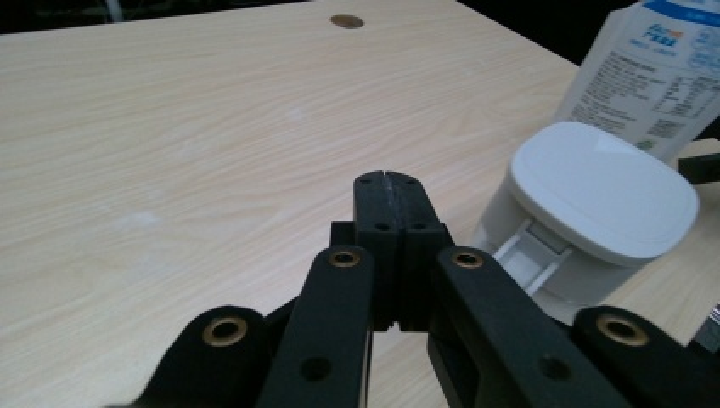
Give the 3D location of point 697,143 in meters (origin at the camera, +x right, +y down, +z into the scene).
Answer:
(0.397, -0.071, 0.431)

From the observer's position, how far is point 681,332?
257 mm

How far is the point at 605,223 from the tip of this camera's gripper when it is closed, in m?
0.105

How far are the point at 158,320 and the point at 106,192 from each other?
117 millimetres

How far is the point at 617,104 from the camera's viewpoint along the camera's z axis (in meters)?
0.286

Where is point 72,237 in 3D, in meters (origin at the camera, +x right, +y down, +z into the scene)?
(-0.191, 0.022, 0.242)

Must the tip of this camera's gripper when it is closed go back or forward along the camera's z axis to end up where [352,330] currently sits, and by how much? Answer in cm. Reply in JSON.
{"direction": "back", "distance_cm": 5.0}

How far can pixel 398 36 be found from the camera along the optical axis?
0.522 meters

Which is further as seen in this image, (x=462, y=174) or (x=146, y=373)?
(x=462, y=174)

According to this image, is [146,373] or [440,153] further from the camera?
[440,153]

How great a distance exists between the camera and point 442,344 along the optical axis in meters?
0.082

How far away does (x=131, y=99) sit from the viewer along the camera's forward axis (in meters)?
0.346

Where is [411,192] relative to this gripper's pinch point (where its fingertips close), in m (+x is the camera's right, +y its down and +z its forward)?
(0.010, 0.001, -0.003)

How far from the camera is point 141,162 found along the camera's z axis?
0.967 feet

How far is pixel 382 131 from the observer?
365 mm

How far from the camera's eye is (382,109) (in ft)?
1.282

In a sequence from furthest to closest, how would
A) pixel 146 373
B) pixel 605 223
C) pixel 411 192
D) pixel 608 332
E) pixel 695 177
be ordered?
1. pixel 695 177
2. pixel 146 373
3. pixel 605 223
4. pixel 411 192
5. pixel 608 332

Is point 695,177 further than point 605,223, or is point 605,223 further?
point 695,177

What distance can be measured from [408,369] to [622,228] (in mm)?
134

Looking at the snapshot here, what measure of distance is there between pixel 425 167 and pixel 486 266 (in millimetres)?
268

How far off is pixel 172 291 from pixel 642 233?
0.811ft

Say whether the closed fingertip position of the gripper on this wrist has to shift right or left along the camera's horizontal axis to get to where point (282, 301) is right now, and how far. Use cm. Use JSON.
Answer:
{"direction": "left", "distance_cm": 5.3}

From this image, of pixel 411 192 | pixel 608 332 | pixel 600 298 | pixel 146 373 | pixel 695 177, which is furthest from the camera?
pixel 695 177

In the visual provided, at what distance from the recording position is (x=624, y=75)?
0.892ft

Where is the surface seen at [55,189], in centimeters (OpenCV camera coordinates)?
(-22.2, -1.1, 26.6)

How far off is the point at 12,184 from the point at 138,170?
0.081 metres
